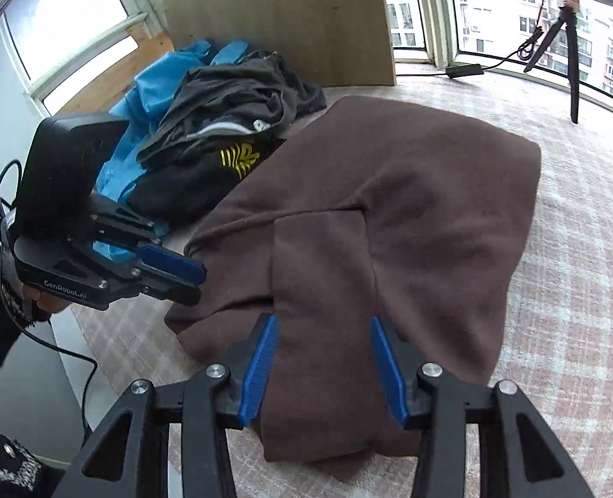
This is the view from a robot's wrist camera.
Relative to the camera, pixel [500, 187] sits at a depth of 0.144m.
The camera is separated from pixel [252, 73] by 0.288m.
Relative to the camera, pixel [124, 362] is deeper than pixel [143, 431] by 0.188m.
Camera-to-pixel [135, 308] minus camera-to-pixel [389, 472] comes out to 0.171m.
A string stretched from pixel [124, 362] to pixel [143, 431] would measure 0.266m.
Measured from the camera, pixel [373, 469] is 0.108m away.
